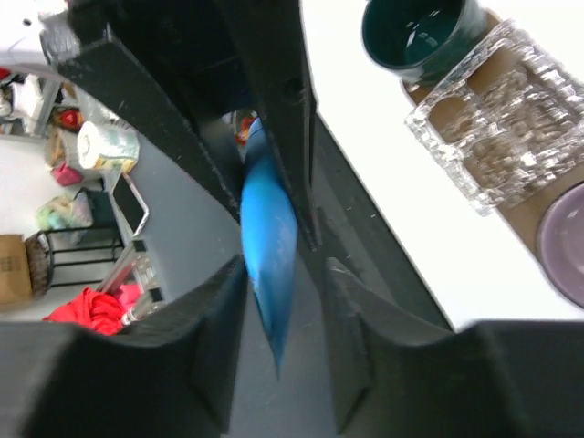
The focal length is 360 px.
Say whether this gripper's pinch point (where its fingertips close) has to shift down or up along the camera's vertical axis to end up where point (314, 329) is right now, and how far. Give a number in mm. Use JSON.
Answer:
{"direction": "down", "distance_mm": 137}

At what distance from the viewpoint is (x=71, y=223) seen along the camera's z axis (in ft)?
6.59

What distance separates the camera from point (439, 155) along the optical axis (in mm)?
281

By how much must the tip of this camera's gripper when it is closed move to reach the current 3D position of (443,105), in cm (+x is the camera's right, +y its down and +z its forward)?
(12.3, -10.6, 12.9)

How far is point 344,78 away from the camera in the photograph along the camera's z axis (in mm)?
458

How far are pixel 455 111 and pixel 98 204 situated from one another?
2205mm

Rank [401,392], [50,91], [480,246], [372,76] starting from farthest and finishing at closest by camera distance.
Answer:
[50,91], [372,76], [480,246], [401,392]

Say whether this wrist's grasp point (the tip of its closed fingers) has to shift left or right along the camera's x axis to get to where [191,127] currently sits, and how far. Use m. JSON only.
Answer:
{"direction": "left", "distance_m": 0.031}

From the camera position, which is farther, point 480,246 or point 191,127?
point 480,246

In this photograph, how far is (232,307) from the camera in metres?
0.11

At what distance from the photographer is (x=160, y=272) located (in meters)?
0.76

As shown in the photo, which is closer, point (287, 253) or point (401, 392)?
point (401, 392)

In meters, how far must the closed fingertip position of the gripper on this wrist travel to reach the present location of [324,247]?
0.34

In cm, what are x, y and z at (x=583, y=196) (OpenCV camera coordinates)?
(19.0, -1.4, 23.0)

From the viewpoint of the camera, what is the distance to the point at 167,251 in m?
0.74

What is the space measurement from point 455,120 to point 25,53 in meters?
0.43

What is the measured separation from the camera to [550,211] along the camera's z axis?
9.11 inches

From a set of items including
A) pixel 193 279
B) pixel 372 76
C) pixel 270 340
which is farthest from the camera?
pixel 193 279

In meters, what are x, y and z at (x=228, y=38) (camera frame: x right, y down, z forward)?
(-0.020, -0.059, 0.117)

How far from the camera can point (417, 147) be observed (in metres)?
0.40

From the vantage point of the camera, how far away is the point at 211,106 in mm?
144

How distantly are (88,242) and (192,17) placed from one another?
2.25m

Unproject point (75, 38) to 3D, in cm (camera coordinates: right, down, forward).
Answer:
(-5.6, -4.6, 9.2)

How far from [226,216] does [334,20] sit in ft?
1.11

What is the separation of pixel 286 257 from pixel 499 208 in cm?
28.5

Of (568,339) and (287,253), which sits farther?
(287,253)

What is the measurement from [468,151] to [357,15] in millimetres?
275
